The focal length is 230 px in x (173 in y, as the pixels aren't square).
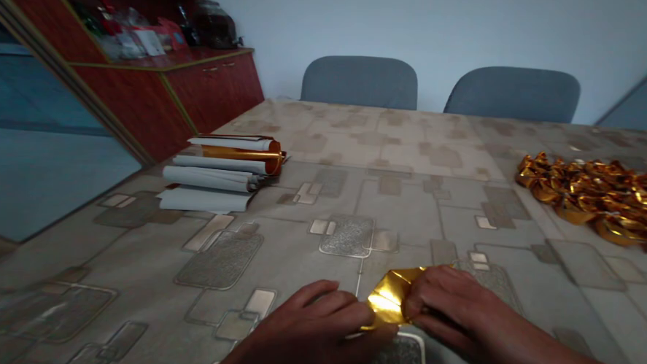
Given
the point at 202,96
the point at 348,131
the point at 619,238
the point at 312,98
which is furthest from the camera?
the point at 202,96

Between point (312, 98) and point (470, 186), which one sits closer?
point (470, 186)

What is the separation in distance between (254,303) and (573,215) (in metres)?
0.448

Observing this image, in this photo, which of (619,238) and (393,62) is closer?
(619,238)

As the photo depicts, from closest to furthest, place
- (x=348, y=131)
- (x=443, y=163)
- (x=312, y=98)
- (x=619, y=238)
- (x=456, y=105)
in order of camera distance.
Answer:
(x=619, y=238)
(x=443, y=163)
(x=348, y=131)
(x=456, y=105)
(x=312, y=98)

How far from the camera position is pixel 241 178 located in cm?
35.1

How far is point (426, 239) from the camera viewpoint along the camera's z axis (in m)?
0.302

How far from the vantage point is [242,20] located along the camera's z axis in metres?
1.654

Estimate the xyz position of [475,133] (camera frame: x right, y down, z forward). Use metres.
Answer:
(0.404, -0.170, 0.538)

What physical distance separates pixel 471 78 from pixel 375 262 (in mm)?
749

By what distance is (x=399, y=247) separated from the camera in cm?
29.6

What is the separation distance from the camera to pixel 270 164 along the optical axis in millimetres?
453

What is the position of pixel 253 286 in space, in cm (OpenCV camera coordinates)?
(-7.2, 14.6, 27.9)

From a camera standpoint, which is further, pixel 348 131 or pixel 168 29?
pixel 168 29

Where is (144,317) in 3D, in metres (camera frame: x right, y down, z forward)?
(-0.164, 0.167, 0.268)

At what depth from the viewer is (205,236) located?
0.336m

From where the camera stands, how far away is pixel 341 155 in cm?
48.2

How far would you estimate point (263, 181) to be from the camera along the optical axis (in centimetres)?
41.4

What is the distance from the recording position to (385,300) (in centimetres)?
25.0

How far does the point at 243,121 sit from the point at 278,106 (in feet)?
0.490

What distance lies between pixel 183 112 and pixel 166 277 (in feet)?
3.931

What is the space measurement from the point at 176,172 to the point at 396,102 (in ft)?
2.256

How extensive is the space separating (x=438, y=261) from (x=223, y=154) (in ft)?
1.368
